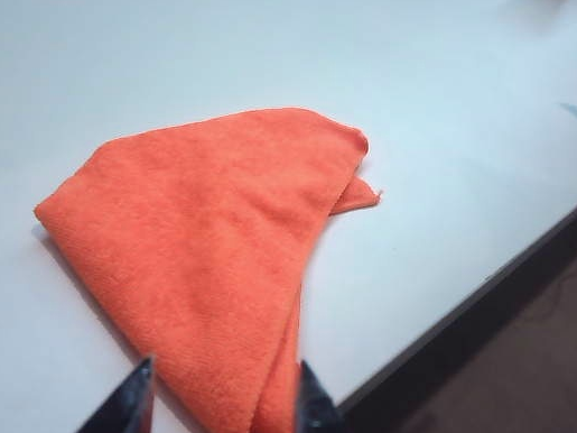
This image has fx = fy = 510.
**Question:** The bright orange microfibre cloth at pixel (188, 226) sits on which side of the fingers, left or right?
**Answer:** left

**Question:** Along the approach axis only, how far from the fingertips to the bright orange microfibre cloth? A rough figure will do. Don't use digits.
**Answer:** six inches

